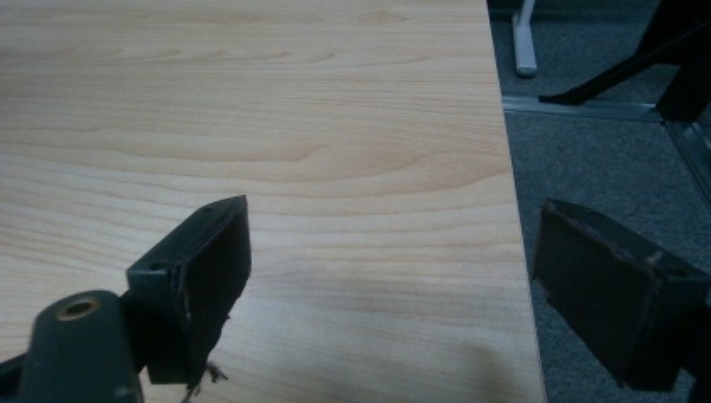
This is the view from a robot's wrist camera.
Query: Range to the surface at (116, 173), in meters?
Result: 0.182 m
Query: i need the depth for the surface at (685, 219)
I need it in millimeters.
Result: 879 mm
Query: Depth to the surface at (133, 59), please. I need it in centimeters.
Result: 26.7 cm
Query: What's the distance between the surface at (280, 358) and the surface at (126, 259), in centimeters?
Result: 7.9 cm
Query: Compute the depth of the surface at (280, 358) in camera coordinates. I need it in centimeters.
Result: 11.7 cm
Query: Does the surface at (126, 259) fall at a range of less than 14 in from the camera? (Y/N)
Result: Y
